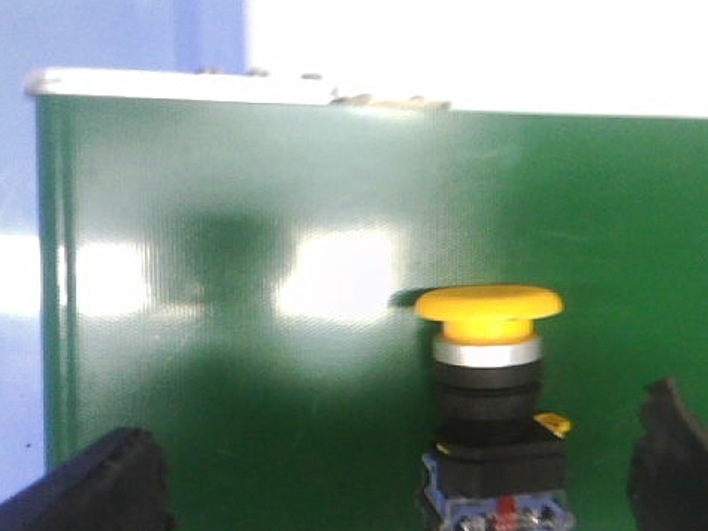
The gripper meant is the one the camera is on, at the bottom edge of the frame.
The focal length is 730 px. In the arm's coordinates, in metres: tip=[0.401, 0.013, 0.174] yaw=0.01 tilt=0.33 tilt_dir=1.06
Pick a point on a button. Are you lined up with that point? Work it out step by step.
Button: at (495, 433)
Spot straight below the gripper: (338, 402)
Gap right in the picture: about 0.038 m
Gap up in the picture: about -0.003 m
Picture right, in the arm's axes = (cos(yaw), sin(yaw)) = (cos(0.01), sin(0.01)) = (1.000, 0.010)
Picture up, in the arm's axes = (-sin(yaw), cos(yaw)) = (-0.010, 1.000)
Move = gap right * picture right + gap up * picture up = 0.038 * (1.000, 0.010) + (-0.003) * (-0.010, 1.000) = (0.038, -0.003) m
Goal = tip + move = (0.401, 0.013) + (0.038, -0.003) = (0.439, 0.010) m
Length of the move = sqrt(0.038^2 + (-0.003)^2) = 0.038 m
Lined up (within 0.02 m)? 0.038 >= 0.02, so no
